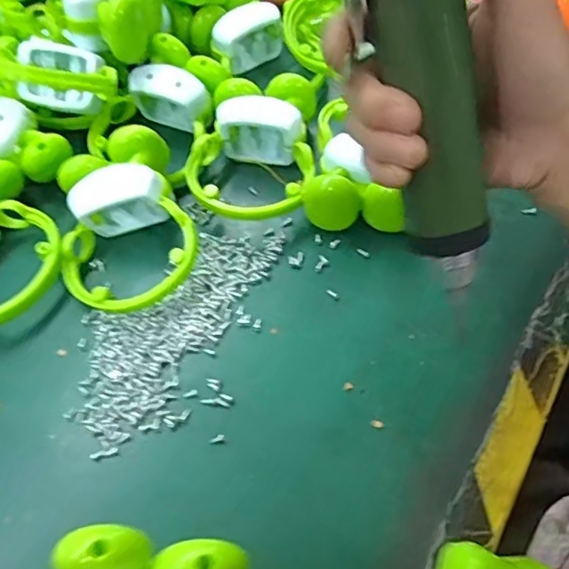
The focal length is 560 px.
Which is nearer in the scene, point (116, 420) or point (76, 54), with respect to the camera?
point (116, 420)

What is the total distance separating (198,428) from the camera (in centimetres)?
35.5

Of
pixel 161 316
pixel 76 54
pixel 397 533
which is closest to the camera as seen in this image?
pixel 397 533

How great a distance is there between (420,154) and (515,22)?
70 millimetres

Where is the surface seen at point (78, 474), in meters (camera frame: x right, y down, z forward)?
(-0.125, 0.115, 0.343)

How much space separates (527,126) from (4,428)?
34.8 cm

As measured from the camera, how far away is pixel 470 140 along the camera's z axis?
26.6 centimetres

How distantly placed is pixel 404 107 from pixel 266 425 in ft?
0.688

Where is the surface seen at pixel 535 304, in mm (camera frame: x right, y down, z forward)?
(175, 14, 393)

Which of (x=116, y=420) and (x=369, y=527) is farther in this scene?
(x=116, y=420)

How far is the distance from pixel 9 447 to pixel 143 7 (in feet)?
1.123

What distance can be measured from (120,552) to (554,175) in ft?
0.855

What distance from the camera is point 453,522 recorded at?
0.320 m

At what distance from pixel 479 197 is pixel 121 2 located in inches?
12.46

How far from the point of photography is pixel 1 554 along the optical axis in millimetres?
321

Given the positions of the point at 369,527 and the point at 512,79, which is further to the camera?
the point at 369,527

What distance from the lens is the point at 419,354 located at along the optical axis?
37.7 centimetres

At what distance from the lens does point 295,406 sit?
1.186 ft

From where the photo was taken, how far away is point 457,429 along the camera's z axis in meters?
0.350

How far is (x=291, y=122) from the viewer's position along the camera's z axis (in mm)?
434

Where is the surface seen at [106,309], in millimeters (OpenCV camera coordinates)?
(-123, 18, 391)

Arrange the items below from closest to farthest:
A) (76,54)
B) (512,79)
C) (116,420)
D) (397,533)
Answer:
(512,79), (397,533), (116,420), (76,54)

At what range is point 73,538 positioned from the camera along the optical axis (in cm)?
23.8
